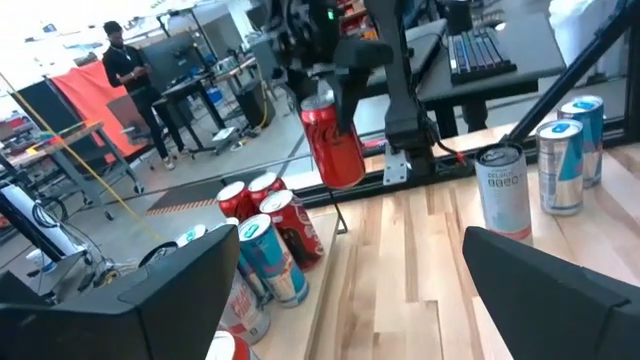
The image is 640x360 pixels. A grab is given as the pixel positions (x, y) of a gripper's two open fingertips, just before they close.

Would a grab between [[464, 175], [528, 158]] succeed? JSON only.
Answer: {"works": true}

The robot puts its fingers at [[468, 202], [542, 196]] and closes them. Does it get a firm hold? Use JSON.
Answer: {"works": false, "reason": "misses"}

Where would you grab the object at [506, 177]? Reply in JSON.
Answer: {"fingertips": [[469, 177], [535, 170]]}

